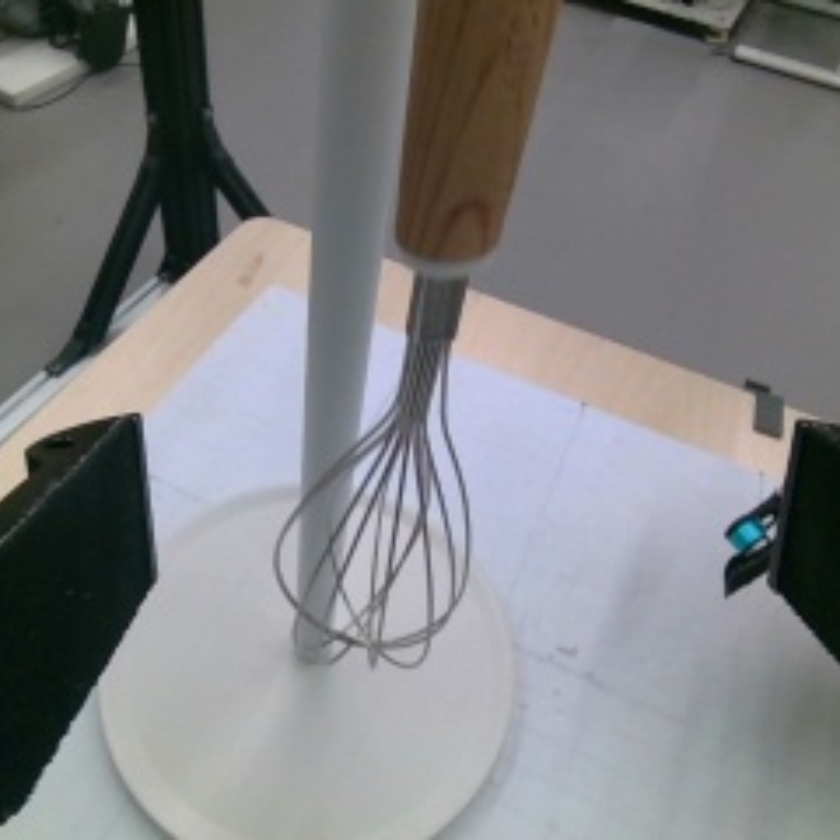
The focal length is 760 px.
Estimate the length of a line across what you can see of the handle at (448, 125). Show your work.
Actual size ≈ 2.0 cm
Edge pixels: (406, 120), (527, 135)
Size in the image = √((527 - 406)² + (135 - 120)²) = 122 px
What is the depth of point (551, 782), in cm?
36.6
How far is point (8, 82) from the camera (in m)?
1.849
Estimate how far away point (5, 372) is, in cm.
130.7
